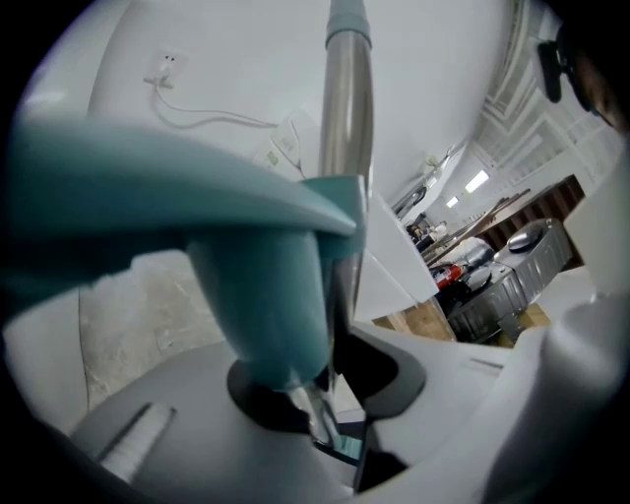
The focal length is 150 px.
Along the viewing direction, how far away is the surface at (206, 337)? Use m. A rough figure will do. Leave out the unit.
=> 0.3
Along the viewing direction, how far away is the surface at (437, 207)? Use m. A rough figure will do. Leave out the unit.
=> 3.7
Along the viewing direction, how far away is the surface at (450, 301)? Use m. A rough figure will do. Leave out the unit.
=> 1.3
Along the viewing direction, how far away is the surface at (297, 115)? Use m. A rough figure will do. Leave out the unit.
=> 0.3
